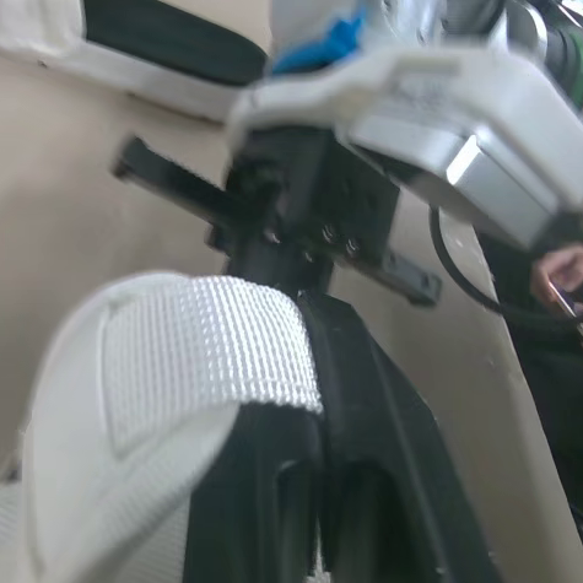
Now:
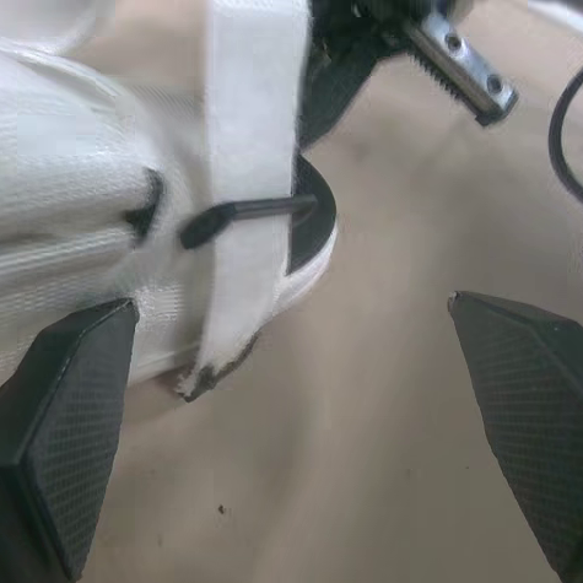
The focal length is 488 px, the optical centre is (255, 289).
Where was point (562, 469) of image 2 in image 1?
on the gripper
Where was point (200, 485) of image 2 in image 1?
out of view
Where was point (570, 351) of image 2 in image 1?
on the gripper
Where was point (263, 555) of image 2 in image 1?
out of view
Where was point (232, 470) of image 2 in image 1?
out of view
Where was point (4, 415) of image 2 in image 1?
on the gripper
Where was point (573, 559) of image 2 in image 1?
on the gripper
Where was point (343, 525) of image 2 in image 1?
out of view
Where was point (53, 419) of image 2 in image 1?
on the gripper
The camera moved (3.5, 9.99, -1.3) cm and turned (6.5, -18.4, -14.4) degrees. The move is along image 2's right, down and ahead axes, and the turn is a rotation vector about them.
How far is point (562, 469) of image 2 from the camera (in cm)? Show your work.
Same point in image 1: it moves with the camera, so can't triangulate
Estimated depth ≈ 6.6 cm
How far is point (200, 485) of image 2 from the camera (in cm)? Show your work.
Same point in image 1: out of view, so can't triangulate
Estimated depth ≈ 12.2 cm
